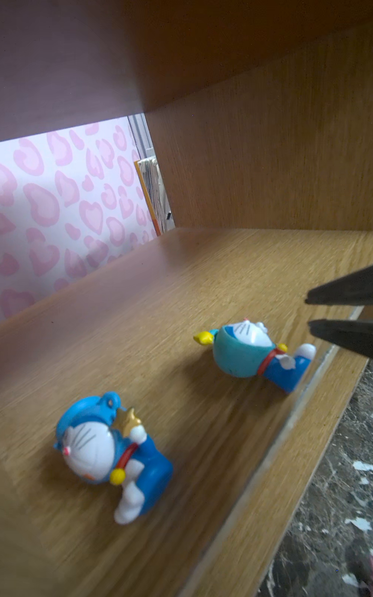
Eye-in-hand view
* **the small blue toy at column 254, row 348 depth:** 0.114m
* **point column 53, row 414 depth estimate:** 0.138m
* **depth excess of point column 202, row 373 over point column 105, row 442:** 0.050m
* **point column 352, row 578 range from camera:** 0.172m
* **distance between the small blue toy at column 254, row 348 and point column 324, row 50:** 0.243m
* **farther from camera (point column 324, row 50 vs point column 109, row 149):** point column 109, row 149
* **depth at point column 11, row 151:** 0.416m
